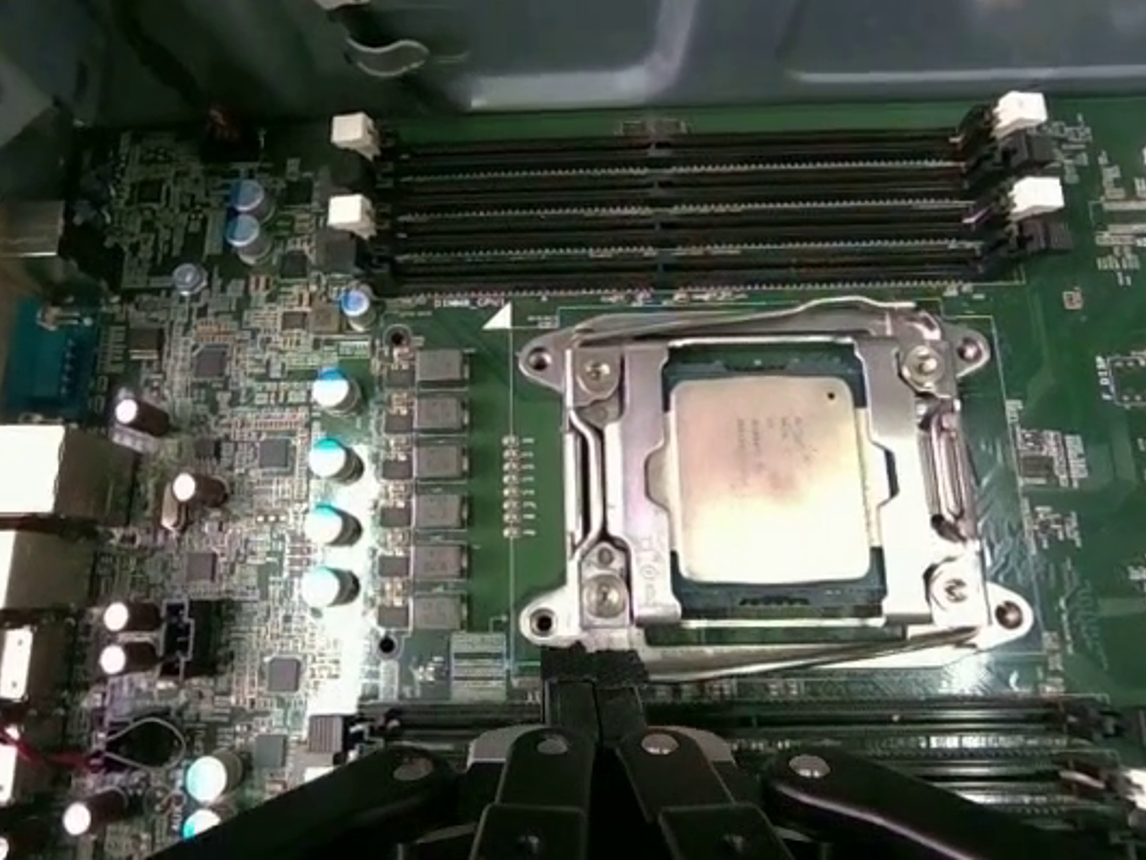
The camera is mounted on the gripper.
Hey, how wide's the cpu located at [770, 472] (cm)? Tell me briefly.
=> About 3.8 cm.
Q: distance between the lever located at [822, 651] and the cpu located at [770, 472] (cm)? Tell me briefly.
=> Close to 3.7 cm.
